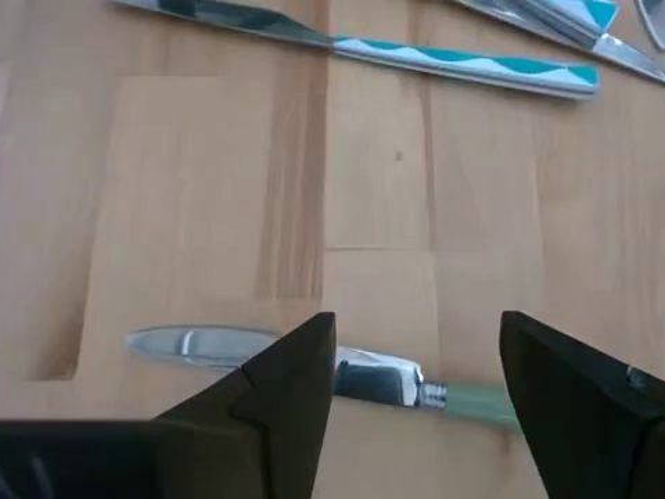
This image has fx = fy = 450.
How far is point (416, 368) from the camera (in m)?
0.167
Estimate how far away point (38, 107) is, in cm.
18.9
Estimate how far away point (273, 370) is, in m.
0.073
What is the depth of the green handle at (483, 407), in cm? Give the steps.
Real size ≈ 1.3 cm
Edge pixels: (480, 421), (488, 387)
Size in the image = sqrt((488 - 480)^2 + (421 - 387)^2) = 35 px
Distance from the camera = focal length * real size / size in the image = 450 * 1.3 / 35 = 16.7 cm
